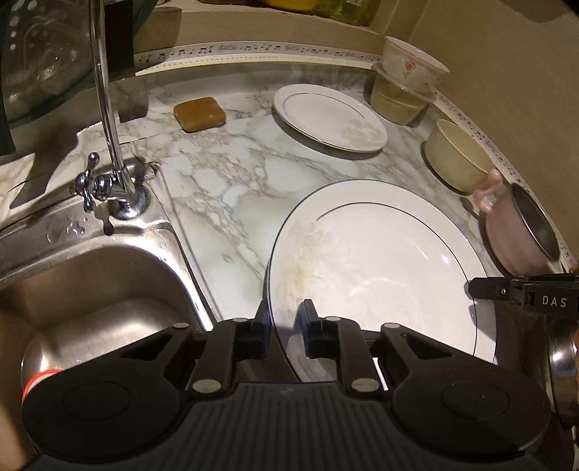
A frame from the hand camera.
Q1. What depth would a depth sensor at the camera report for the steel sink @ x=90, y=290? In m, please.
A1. 0.226m

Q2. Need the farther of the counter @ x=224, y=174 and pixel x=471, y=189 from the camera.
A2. Pixel x=471, y=189

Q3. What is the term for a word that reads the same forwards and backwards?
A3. A palindrome

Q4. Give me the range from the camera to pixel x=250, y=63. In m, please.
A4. 0.286m

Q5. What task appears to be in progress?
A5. The gripper appears to be handling a large white plate beside a kitchen sink.

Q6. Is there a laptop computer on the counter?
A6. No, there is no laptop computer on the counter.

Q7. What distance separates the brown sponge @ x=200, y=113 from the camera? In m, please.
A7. 0.262m

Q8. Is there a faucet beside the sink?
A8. Yes, a metal faucet stands at the edge of the sink.

